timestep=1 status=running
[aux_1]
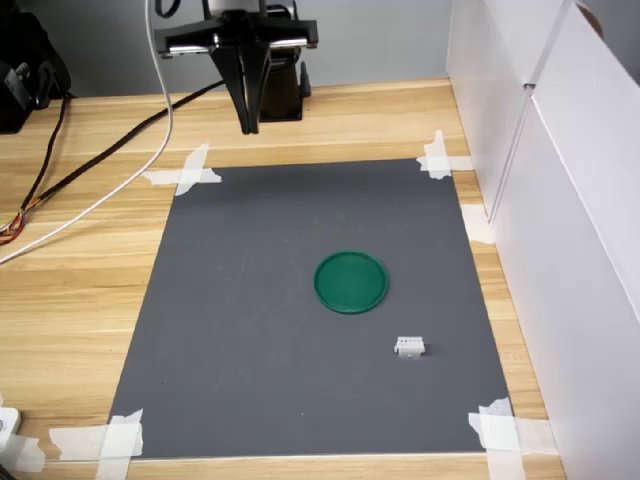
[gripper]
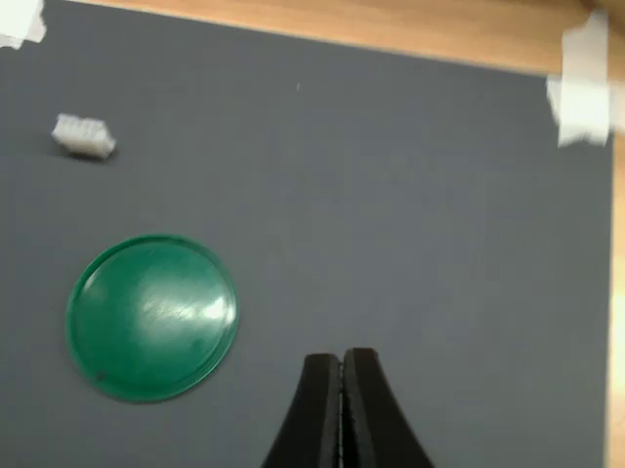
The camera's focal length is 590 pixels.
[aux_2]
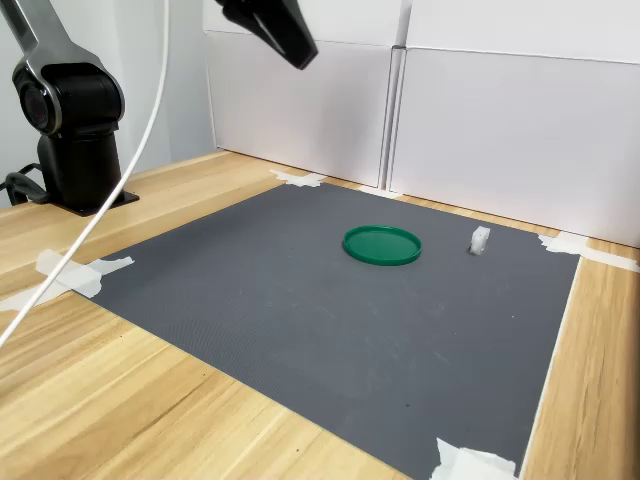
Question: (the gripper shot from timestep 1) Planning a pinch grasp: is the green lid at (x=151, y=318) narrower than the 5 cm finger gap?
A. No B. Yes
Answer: A

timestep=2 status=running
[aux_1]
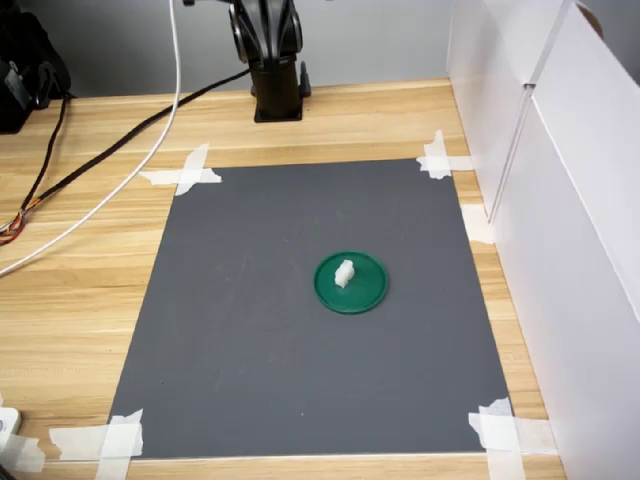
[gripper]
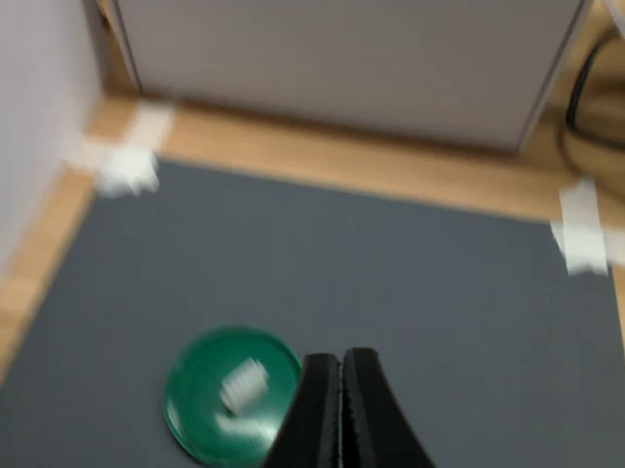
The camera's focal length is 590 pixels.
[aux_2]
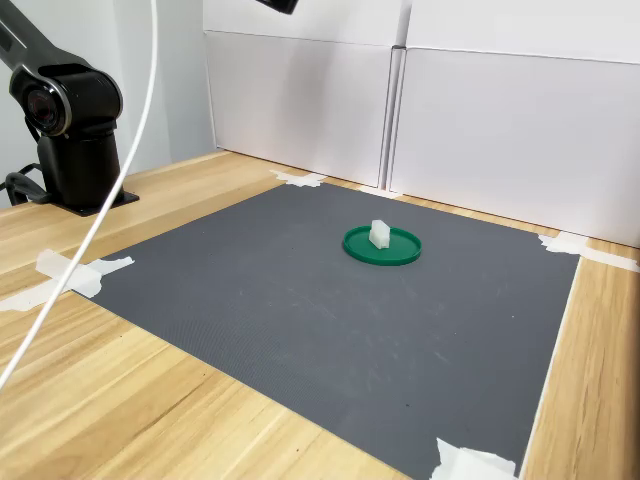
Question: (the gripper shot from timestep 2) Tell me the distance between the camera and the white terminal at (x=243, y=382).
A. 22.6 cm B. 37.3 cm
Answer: B

